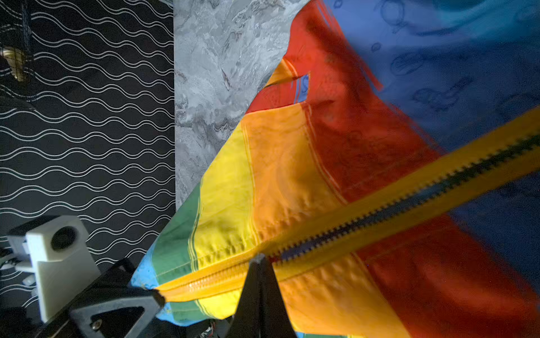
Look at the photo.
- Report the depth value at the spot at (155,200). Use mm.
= 609
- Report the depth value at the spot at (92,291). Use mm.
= 184
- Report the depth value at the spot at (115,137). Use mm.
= 531
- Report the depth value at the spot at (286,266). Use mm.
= 97
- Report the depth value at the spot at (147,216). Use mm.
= 597
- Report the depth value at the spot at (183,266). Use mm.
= 137
